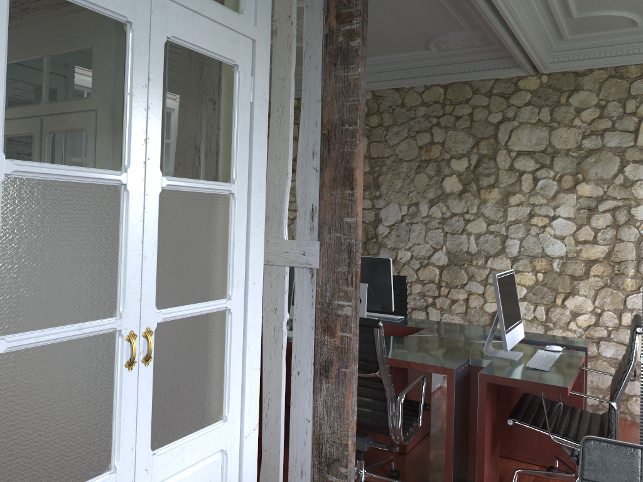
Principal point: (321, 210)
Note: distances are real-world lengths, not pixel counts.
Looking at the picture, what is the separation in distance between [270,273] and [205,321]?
0.62 m

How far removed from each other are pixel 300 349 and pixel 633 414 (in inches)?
128

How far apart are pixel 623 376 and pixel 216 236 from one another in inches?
81.8

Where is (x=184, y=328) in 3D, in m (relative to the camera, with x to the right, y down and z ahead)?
(-0.47, 0.40, 1.89)

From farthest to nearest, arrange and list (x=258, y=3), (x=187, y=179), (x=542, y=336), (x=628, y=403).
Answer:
1. (x=628, y=403)
2. (x=542, y=336)
3. (x=258, y=3)
4. (x=187, y=179)

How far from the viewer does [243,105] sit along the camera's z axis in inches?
83.5

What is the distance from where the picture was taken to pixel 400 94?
5356 millimetres

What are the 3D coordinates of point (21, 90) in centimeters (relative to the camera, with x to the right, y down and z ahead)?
(-75, -30, 138)

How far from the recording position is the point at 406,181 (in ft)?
17.4

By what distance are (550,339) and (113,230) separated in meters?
3.08

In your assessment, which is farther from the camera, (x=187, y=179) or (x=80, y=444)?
(x=187, y=179)

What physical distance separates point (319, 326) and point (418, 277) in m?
2.95

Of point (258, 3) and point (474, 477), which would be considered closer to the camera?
point (258, 3)

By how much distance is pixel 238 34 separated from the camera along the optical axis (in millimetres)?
2088

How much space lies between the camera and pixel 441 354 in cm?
319

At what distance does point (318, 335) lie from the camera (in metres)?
2.42

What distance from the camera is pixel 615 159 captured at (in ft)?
14.5

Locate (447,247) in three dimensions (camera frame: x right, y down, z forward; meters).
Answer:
(1.15, 0.34, 5.08)

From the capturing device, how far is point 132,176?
167cm

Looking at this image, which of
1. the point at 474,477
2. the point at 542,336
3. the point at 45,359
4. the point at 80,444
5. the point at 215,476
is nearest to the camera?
the point at 45,359

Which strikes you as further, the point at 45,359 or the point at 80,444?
the point at 80,444

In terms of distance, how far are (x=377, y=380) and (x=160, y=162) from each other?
1.57 metres

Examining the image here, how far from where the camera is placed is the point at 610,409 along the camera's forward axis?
2691 millimetres
